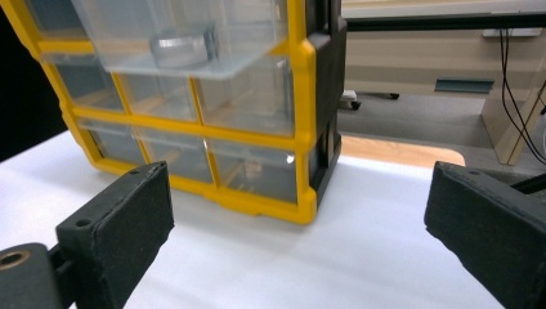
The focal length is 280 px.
(1) Point to a cabinet. Don't guess: give unknown if it isn't shown.
Solution: x=213, y=108
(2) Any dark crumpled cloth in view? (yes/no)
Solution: No.
